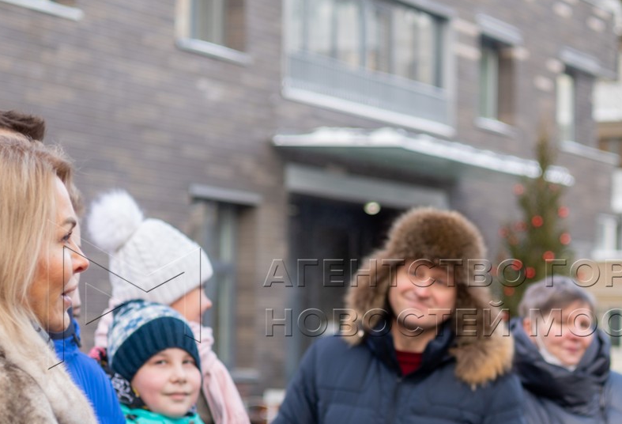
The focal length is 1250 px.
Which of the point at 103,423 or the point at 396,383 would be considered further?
the point at 396,383

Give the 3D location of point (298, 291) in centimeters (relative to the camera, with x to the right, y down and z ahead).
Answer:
(-20, 129, 2033)

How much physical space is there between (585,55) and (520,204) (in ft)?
23.7

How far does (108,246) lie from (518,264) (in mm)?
14446

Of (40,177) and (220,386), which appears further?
(220,386)

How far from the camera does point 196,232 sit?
1726cm

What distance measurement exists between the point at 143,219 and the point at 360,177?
15607 millimetres

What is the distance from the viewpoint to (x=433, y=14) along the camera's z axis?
21.9 metres

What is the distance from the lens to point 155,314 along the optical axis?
11.9 ft

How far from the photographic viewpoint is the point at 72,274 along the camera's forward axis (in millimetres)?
2467

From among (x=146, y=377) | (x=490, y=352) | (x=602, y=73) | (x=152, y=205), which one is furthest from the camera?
(x=602, y=73)

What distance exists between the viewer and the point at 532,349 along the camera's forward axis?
471 cm

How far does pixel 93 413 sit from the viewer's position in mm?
2340

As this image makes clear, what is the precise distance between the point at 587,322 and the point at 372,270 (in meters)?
0.94

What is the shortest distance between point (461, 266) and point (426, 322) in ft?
0.85

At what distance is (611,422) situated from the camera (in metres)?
4.65

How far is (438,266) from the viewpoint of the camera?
4.30m

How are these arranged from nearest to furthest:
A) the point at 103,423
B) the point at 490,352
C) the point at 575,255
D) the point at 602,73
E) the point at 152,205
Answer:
the point at 103,423 < the point at 490,352 < the point at 152,205 < the point at 575,255 < the point at 602,73

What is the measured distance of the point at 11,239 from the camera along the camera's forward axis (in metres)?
2.30

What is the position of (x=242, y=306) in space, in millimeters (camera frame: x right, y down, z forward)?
(-980, 1359, 18105)

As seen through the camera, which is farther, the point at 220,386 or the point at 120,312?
the point at 220,386

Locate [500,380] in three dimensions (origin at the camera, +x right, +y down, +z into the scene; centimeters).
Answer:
(64, 57, 420)

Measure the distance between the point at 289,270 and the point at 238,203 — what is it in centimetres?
170
